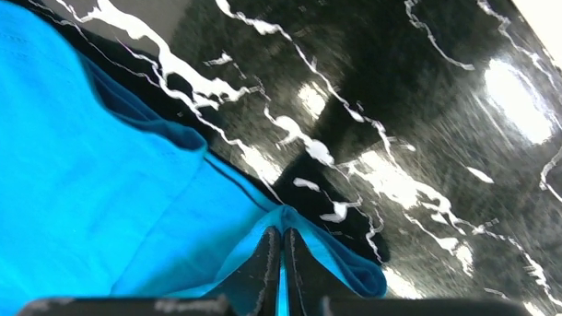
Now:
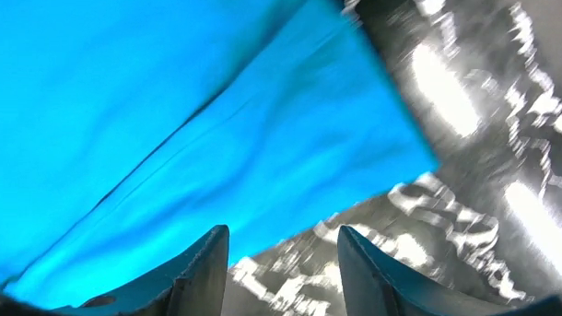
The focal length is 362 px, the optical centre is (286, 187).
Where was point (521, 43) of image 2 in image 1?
[536, 278]
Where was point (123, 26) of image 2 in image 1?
[175, 221]
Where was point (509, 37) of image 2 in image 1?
[523, 273]
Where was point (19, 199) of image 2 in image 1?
hidden
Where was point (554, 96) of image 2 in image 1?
out of view
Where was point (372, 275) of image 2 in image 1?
on the gripper
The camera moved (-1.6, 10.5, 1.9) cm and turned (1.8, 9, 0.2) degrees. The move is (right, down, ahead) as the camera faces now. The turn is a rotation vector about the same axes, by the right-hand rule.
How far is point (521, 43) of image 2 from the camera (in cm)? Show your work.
Match in image 1: (536, 278)
Lens distortion: small
With the camera's turn undone = (536, 278) rotated by (-1.8, -9, -0.2) degrees = (462, 281)
Disparity in y = 281 - 43 = 238 px
Pixels from centre = 281 - 187 = 94 px
Depth = (focal length * move down - pixels from centre * move ahead) / disparity = (362 * 10.5 - 94 * 1.9) / 238 = (3801 - 178.6) / 238 = 3622.4 / 238 = 15.2 cm
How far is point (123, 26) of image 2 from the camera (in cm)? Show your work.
Match in image 1: (175, 221)
Lens distortion: small
With the camera's turn undone = (175, 221) rotated by (-1.8, -9, -0.2) degrees = (109, 236)
Disparity in y = 236 - 26 = 210 px
Pixels from centre = 236 - 187 = 49 px
Depth = (focal length * move down - pixels from centre * move ahead) / disparity = (362 * 10.5 - 49 * 1.9) / 210 = (3801 - 93.1) / 210 = 3707.9 / 210 = 17.7 cm
